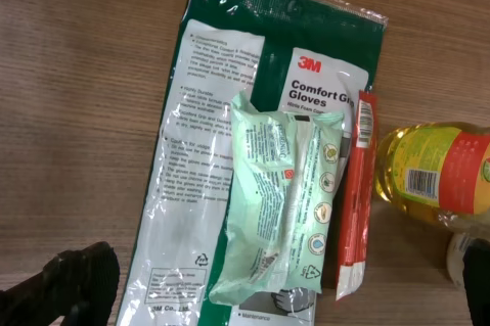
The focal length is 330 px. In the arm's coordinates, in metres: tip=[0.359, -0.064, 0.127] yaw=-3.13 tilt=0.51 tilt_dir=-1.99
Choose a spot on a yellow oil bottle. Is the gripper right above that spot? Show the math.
Yellow oil bottle: pixel (465, 179)
Spot straight below the gripper: (249, 201)
Gap right in the image ≈ 0.101 m
Gap up in the image ≈ 0.017 m
Image right, in the arm's axes = (cos(yaw), sin(yaw)) = (cos(-3.13), sin(-3.13)) = (-1.000, -0.012)
Image up, in the arm's axes = (-sin(yaw), cos(yaw)) = (0.012, -1.000)
Move = gap right × image right + gap up × image up = 0.101 × (-1.000, -0.012) + 0.017 × (0.012, -1.000) = (-0.101, -0.018) m
New position = tip + move = (0.359, -0.064) + (-0.101, -0.018) = (0.258, -0.082) m
Distance to move = √((-0.101)² + (-0.018)²) = 0.103 m
Lined up (within 0.02 m)? 0.103 ≥ 0.02, so no
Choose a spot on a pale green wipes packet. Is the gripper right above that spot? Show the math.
Pale green wipes packet: pixel (274, 203)
Spot straight below the gripper: (249, 201)
Gap right in the image ≈ 0.014 m
Gap up in the image ≈ -0.001 m
Image right, in the arm's axes = (cos(yaw), sin(yaw)) = (cos(-3.13), sin(-3.13)) = (-1.000, -0.012)
Image up, in the arm's axes = (-sin(yaw), cos(yaw)) = (0.012, -1.000)
Move = gap right × image right + gap up × image up = 0.014 × (-1.000, -0.012) + (-0.001) × (0.012, -1.000) = (-0.014, 0.001) m
New position = tip + move = (0.359, -0.064) + (-0.014, 0.001) = (0.345, -0.063) m
Distance to move = √((-0.014)² + 0.001²) = 0.014 m
Lined up (within 0.02 m)? 0.014 < 0.02, so yes
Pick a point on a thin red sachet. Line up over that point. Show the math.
Thin red sachet: pixel (353, 203)
Spot straight below the gripper: (249, 201)
Gap right in the image ≈ 0.074 m
Gap up in the image ≈ -0.007 m
Image right, in the arm's axes = (cos(yaw), sin(yaw)) = (cos(-3.13), sin(-3.13)) = (-1.000, -0.012)
Image up, in the arm's axes = (-sin(yaw), cos(yaw)) = (0.012, -1.000)
Move = gap right × image right + gap up × image up = 0.074 × (-1.000, -0.012) + (-0.007) × (0.012, -1.000) = (-0.074, 0.006) m
New position = tip + move = (0.359, -0.064) + (-0.074, 0.006) = (0.285, -0.058) m
Distance to move = √((-0.074)² + 0.006²) = 0.074 m
Lined up before moving (within 0.02 m)? 0.074 ≥ 0.02, so no
